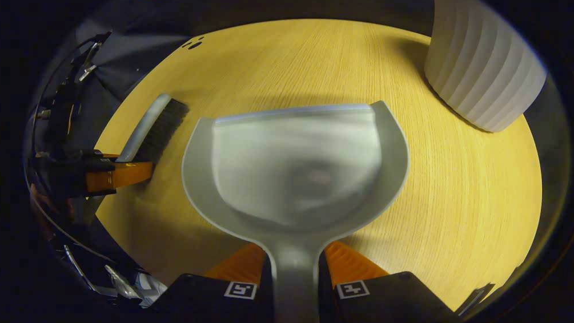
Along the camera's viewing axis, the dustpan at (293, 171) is 180 mm out.
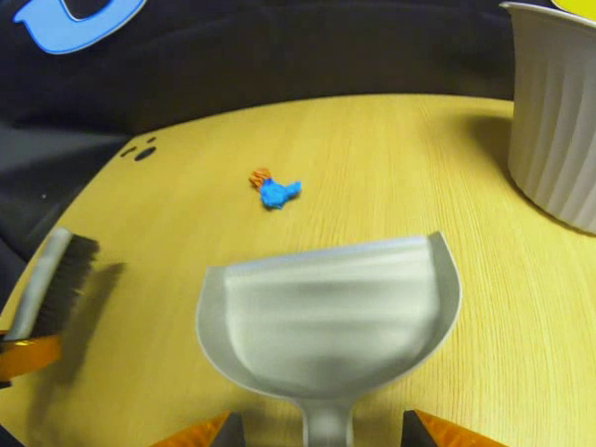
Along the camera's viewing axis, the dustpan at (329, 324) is 221 mm out.
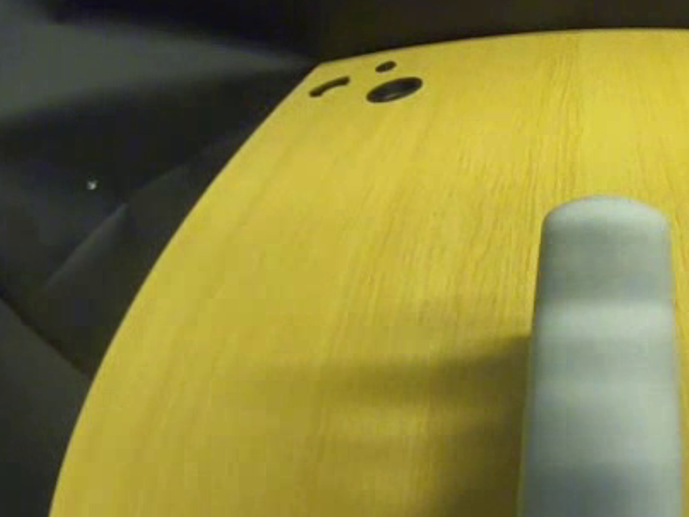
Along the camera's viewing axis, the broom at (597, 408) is 106 mm out.
